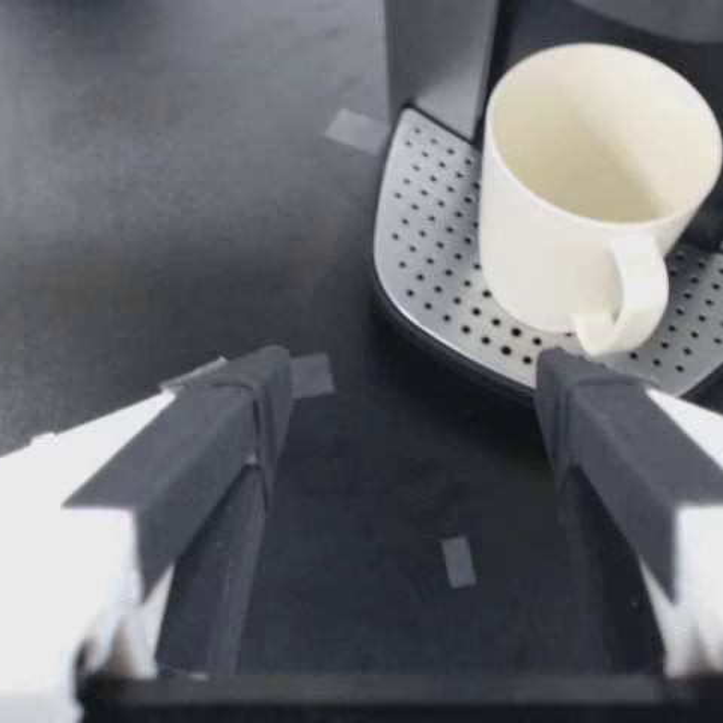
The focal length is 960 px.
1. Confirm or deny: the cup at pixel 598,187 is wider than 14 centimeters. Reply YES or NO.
NO
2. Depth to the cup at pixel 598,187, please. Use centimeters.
Around 39.0 centimeters.
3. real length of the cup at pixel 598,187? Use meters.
It's 0.108 meters long.
